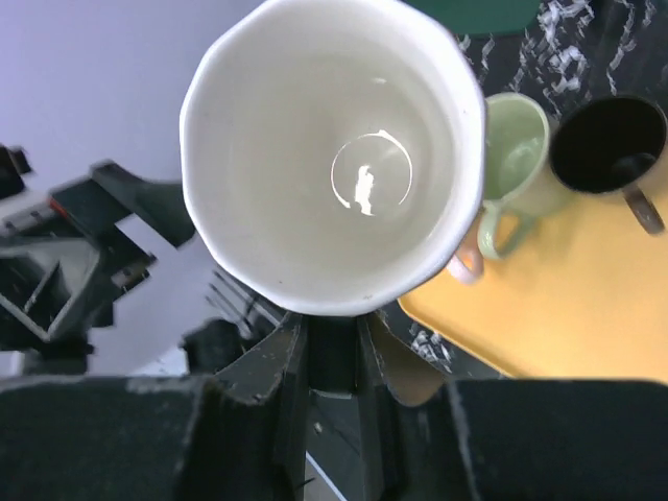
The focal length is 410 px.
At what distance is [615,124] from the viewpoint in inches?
11.17

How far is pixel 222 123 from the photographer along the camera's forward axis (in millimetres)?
103

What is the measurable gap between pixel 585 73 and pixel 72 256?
0.431 m

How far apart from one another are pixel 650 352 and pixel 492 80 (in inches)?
11.66

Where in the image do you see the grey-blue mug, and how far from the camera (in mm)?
(334, 157), 120 mm

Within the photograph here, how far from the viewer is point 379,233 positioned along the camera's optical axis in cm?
11.8

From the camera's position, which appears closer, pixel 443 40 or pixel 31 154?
pixel 443 40

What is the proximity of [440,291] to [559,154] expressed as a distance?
192 millimetres

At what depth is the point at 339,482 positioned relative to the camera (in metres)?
0.500

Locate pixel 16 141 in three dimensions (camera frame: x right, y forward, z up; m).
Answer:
(-0.473, 0.594, 0.167)

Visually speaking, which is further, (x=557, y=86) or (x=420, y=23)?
(x=557, y=86)

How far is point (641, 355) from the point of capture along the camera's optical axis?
299mm

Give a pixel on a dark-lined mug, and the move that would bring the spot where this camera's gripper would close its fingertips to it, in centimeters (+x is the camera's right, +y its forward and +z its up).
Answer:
(609,157), offset (21.3, 16.6, 9.6)

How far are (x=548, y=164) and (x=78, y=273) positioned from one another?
32.1 centimetres

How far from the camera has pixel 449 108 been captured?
8.8 cm

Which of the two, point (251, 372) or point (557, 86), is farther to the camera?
point (557, 86)

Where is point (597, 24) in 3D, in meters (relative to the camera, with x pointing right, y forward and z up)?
(0.230, 0.359, 0.205)

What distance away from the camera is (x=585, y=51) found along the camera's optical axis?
364 mm

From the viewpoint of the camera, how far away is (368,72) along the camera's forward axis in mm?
96
